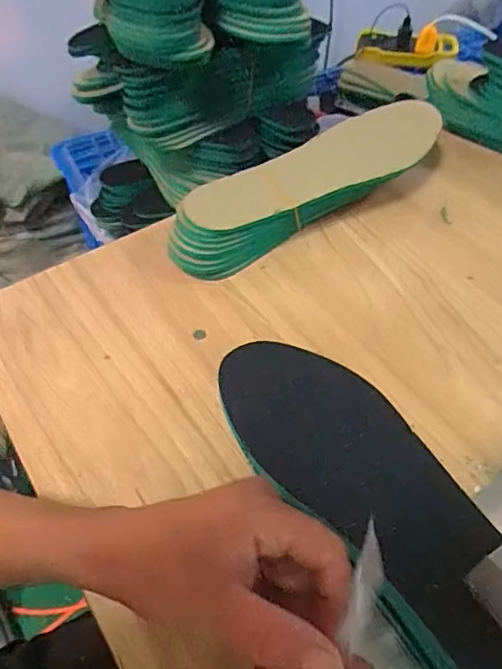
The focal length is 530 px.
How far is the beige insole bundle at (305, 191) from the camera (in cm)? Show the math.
Edges: (170, 259), (432, 104)
Real span ~ 28.9 cm
Apparent span = sqrt((432 - 170)**2 + (259 - 104)**2) = 304 px
Distance = focal length * real span / apparent span = 530 * 28.9 / 304 = 50.4 cm
